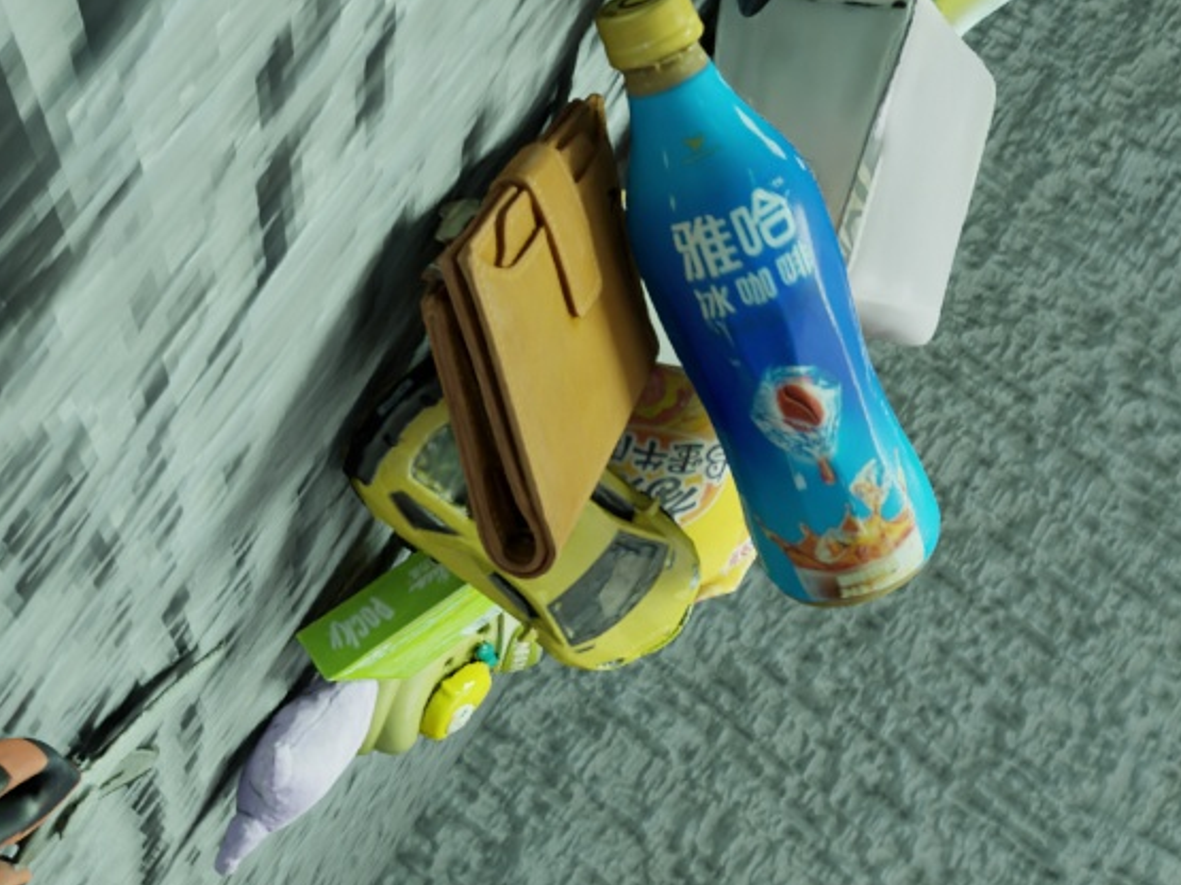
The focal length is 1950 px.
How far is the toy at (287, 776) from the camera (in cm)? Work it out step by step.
Edge pixels: (367, 679), (220, 875)
Actual span ≈ 10.9 cm
Span in pixels = √((367 − 220)² + (875 − 679)²) = 245 px
Distance from the camera = focal length × actual span ÷ span in pixels = 1950 × 10.9 ÷ 245 = 86.8 cm
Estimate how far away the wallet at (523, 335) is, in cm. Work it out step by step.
Edge pixels: (593, 95), (514, 576)
Actual span ≈ 15.1 cm
Span in pixels = √((593 − 514)² + (576 − 95)²) = 487 px
Distance from the camera = focal length × actual span ÷ span in pixels = 1950 × 15.1 ÷ 487 = 60.5 cm
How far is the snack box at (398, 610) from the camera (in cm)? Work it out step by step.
Edge pixels: (320, 677), (461, 580)
Actual span ≈ 7.5 cm
Span in pixels = √((461 − 320)² + (677 − 580)²) = 171 px
Distance from the camera = focal length × actual span ÷ span in pixels = 1950 × 7.5 ÷ 171 = 85.5 cm
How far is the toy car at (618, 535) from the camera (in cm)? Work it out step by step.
Edge pixels: (381, 400), (678, 634)
Actual span ≈ 13.0 cm
Span in pixels = √((678 − 381)² + (634 − 400)²) = 378 px
Distance from the camera = focal length × actual span ÷ span in pixels = 1950 × 13.0 ÷ 378 = 67.1 cm
